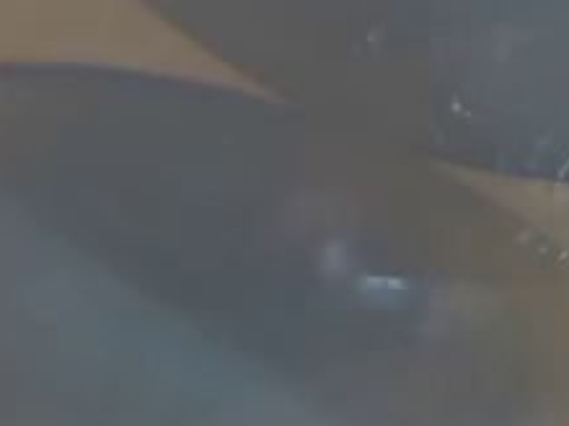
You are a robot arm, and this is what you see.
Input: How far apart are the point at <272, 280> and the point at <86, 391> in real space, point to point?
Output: 0.020 meters
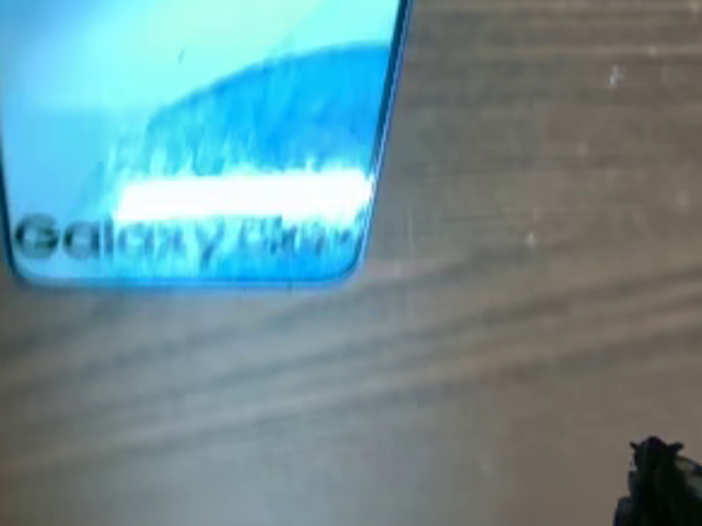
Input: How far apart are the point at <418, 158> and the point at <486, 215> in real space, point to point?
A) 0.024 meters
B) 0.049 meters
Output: A
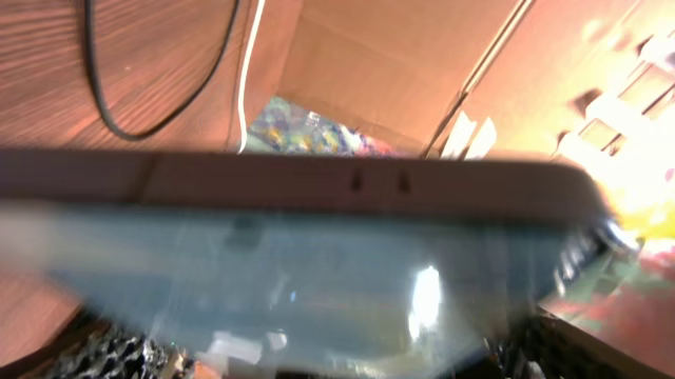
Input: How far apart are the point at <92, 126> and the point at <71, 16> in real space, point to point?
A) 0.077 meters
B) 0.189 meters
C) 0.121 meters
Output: A
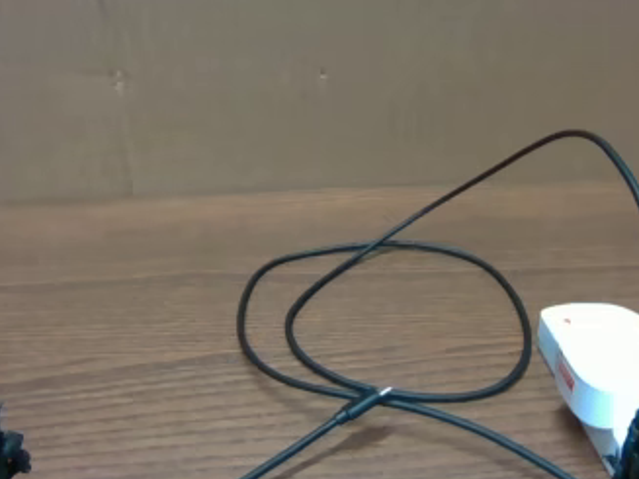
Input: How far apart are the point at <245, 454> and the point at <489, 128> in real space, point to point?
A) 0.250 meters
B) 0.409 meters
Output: B
